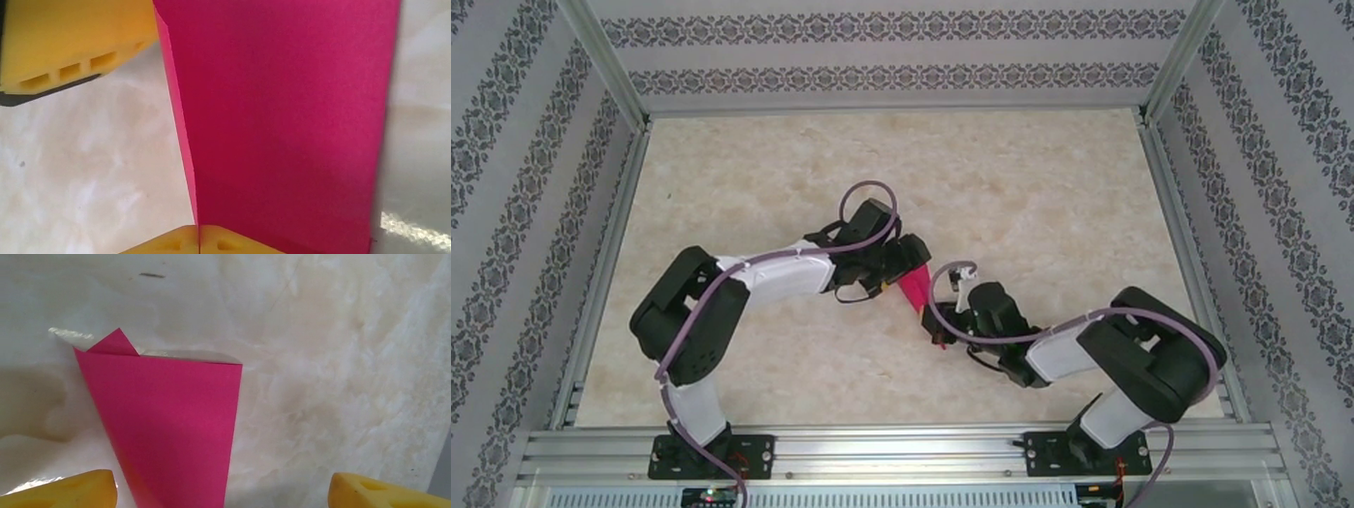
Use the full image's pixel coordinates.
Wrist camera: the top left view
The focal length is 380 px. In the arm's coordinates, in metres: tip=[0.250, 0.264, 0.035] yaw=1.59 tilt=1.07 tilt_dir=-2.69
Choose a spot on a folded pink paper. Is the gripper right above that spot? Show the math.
Folded pink paper: at (286, 79)
Spot straight below the gripper: (257, 253)
Gap right in the image ≈ 0.018 m
Gap up in the image ≈ 0.051 m
Image right, in the arm's axes = (cos(yaw), sin(yaw)) = (cos(1.59), sin(1.59)) = (-0.019, 1.000)
Image up, in the arm's axes = (-sin(yaw), cos(yaw)) = (-1.000, -0.019)
Move = gap right × image right + gap up × image up = 0.018 × (-0.019, 1.000) + 0.051 × (-1.000, -0.019) = (-0.051, 0.017) m
Target = tip + move = (0.250, 0.264) + (-0.051, 0.017) = (0.199, 0.281) m
Length of the move = √((-0.051)² + 0.017²) = 0.054 m
Lined up (within 0.02 m)? 0.054 ≥ 0.02, so no
